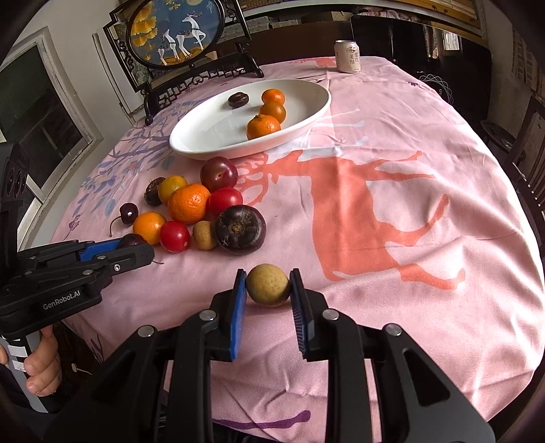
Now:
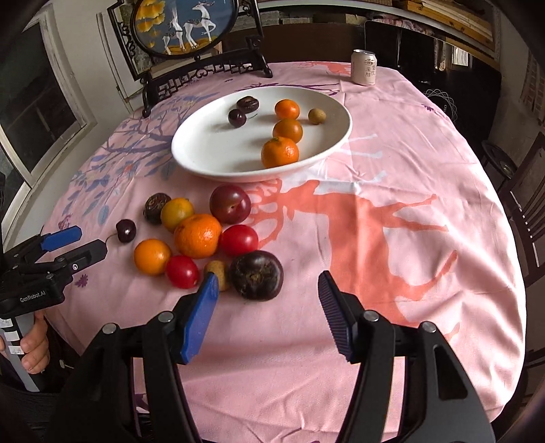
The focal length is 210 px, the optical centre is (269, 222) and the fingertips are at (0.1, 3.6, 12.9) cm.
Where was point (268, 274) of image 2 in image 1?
[249, 224]
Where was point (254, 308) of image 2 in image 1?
[238, 263]
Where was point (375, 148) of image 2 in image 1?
[357, 119]
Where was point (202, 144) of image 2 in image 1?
[195, 132]
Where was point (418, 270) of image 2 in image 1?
[407, 216]
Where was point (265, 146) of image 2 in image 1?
[249, 123]
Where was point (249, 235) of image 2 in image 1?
[234, 195]
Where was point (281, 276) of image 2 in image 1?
[263, 228]
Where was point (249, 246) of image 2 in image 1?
[233, 203]
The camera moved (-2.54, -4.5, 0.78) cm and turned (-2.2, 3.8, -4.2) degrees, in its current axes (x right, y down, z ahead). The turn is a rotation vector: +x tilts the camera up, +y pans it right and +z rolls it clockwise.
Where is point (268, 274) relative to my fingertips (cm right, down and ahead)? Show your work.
Match in image 1: (249, 224)
Lens distortion: small
Corrected for the turn = (249, 224) rotated by (2.2, -3.8, 4.2) degrees = (235, 214)
Shift in y = 214 - 274 = -60 px
Pixels from centre = 214 - 222 = -8 px
Depth = (focal length × move down - pixels from centre × move ahead) / shift = (210 × (-4.5) - (-8) × 0.78) / (-60) = (-945 - (-6.24)) / (-60) = -938.76 / (-60) = 15.6 cm
Right of the camera = (x - centre x) × depth / focal length = (268 - 269) × 15.6 / 210 = -0.1 cm
Down from the camera = (y - centre y) × depth / focal length = (274 - 222) × 15.6 / 210 = 3.9 cm
From the fingertips = (right, down, depth) - fingertips = (-0.1, 3.9, 15.6) - (0.1, 3.6, 12.9) = (-0.2, 0.3, 2.7) cm
Between the fingers? no
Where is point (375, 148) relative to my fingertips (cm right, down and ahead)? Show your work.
Match in image 1: (357, 119)
Lens distortion: too large to triangulate
Estimated depth ≈ 24.5 cm
Right of the camera ≈ 14.3 cm
Down from the camera ≈ -10.0 cm
From the fingertips = (right, down, depth) - fingertips = (14.3, -10.0, 24.5) - (0.1, 3.6, 12.9) = (14.2, -13.6, 11.6) cm
Between the fingers? no
